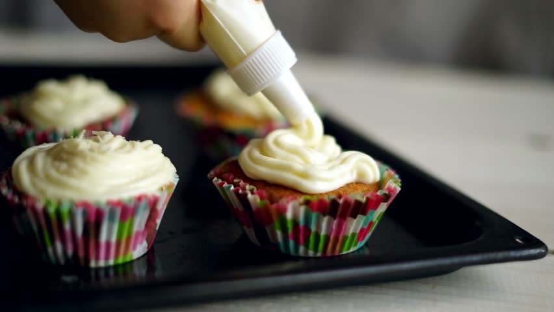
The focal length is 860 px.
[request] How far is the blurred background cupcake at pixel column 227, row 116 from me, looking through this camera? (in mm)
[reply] 470 millimetres
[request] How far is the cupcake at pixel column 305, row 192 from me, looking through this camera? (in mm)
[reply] 312 millimetres
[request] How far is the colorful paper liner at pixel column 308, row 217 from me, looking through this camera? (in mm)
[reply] 310 millimetres
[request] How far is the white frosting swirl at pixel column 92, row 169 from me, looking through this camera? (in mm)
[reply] 291 millimetres
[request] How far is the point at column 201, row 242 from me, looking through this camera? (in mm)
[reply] 323 millimetres
